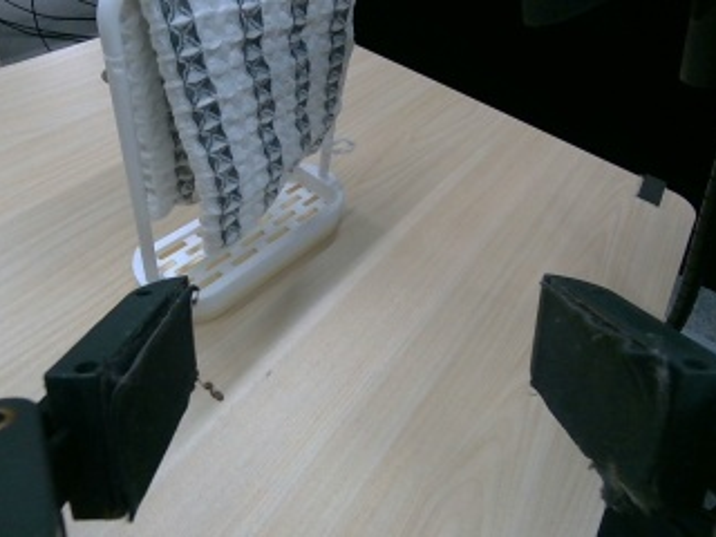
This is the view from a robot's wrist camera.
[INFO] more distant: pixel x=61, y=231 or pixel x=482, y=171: pixel x=482, y=171
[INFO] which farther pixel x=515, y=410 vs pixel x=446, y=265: pixel x=446, y=265
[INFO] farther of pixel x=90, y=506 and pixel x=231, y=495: pixel x=231, y=495
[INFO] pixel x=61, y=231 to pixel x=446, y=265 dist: 27.7 cm
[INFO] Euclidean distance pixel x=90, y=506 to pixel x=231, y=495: 19.3 cm
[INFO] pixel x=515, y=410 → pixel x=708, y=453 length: 24.6 cm
